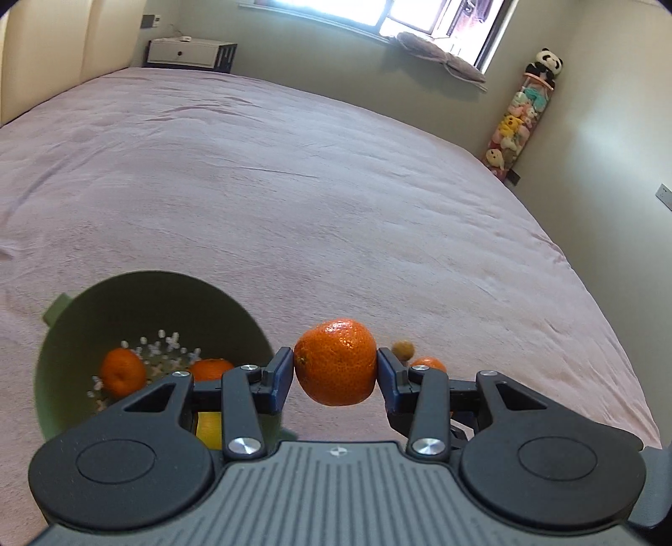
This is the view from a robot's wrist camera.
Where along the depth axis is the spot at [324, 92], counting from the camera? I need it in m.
It's about 1.879 m away.

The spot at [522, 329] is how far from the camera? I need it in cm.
48.8 cm, roughly.

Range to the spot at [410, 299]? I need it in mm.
Looks like 447 mm.

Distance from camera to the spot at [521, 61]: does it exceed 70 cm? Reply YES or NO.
YES

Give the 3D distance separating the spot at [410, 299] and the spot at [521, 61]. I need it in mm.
My estimate is 2488 mm.

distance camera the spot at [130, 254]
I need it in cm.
Looks like 33.4 cm.

